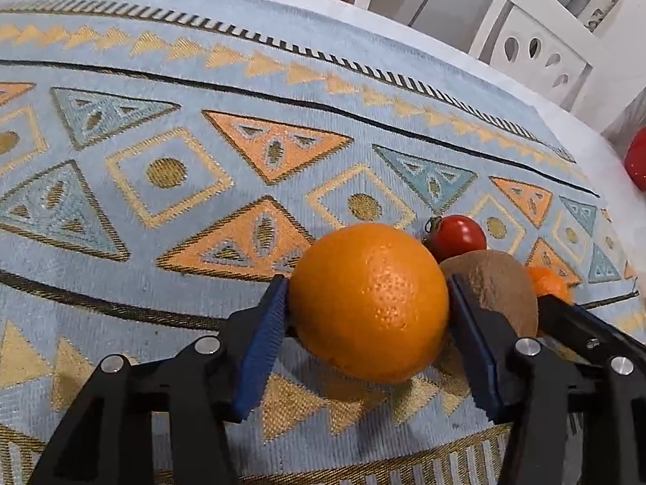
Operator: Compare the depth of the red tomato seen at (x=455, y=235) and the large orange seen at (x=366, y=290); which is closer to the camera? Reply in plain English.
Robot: That's the large orange.
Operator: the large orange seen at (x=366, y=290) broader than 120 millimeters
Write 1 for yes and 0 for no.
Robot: 0
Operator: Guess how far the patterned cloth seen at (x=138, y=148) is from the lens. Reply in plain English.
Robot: About 133 millimeters.
